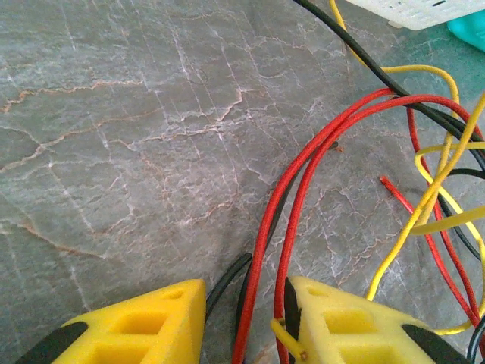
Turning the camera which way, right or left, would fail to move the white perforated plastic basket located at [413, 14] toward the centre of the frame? left
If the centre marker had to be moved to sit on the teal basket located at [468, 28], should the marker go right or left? right
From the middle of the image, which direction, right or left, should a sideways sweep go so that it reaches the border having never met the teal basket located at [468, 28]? left
